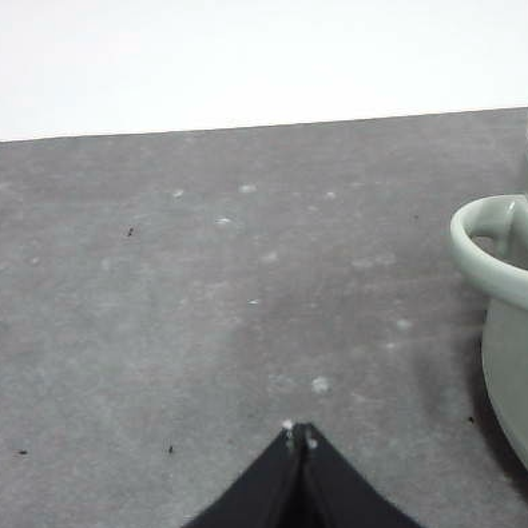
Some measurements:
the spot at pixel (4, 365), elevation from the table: 0.000 meters.
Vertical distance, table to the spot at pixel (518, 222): 0.119 meters.
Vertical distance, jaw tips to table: 0.119 meters.
